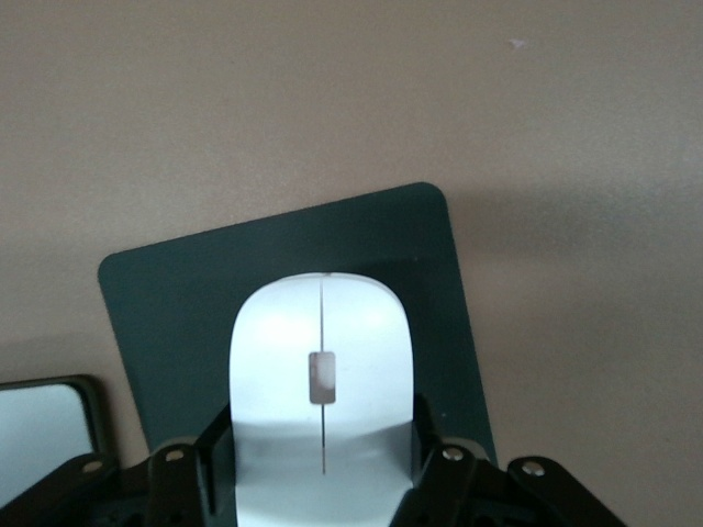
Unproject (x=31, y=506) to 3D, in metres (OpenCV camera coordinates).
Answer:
(-0.071, 0.052, 0.093)

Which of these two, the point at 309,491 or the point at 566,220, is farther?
the point at 566,220

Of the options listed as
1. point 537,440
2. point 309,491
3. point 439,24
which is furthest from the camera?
point 537,440

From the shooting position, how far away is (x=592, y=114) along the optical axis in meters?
0.18

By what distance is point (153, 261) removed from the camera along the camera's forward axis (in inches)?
7.70

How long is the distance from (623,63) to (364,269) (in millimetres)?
142

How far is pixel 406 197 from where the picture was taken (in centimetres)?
18.8

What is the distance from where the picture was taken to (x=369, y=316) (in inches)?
5.13

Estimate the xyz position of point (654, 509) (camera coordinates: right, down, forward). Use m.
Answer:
(0.144, 0.116, 0.204)

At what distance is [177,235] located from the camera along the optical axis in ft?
0.64

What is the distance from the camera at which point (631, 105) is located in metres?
0.18

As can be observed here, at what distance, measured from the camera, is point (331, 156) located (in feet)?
0.62

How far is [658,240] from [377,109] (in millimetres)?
139

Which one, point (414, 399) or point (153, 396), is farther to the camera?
point (153, 396)

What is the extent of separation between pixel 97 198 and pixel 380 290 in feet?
0.48

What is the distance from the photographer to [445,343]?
0.20 m

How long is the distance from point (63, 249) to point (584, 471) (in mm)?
268

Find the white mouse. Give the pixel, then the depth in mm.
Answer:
(321, 372), 129 mm
